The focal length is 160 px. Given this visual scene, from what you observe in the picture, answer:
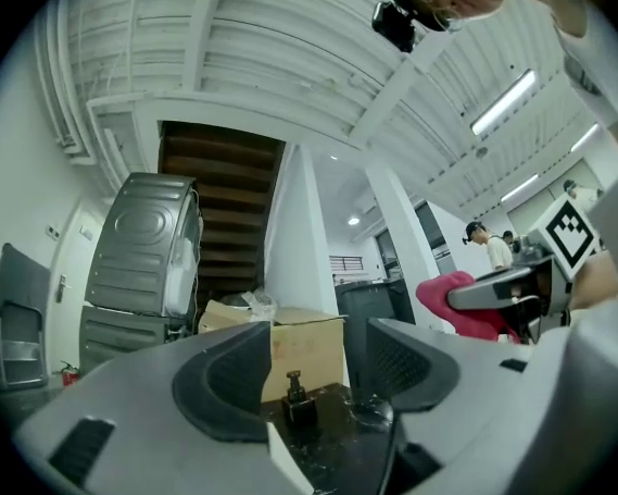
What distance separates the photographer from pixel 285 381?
1.554ft

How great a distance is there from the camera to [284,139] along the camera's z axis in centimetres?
139.3

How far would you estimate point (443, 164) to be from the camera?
6.628 ft

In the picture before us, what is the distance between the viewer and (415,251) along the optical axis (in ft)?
3.955

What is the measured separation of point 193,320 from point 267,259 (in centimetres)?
155.7

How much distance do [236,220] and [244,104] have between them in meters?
1.215

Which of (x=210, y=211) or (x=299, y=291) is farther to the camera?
(x=210, y=211)

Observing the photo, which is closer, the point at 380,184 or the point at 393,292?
the point at 393,292

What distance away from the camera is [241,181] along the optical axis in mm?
1677

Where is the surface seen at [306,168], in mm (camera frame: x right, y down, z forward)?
(-25, -701, 1353)

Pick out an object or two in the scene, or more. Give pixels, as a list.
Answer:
- small black soap dispenser (294, 396)

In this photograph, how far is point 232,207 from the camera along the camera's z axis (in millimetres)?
1828

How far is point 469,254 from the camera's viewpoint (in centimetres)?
284.9

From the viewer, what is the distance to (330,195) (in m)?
3.402

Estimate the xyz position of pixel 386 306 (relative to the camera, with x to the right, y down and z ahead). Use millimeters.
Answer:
(612, 476, 1186)

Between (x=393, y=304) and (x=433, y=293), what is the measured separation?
1.377 metres

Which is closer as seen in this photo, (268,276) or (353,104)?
(353,104)

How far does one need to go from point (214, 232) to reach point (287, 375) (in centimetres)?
191.8
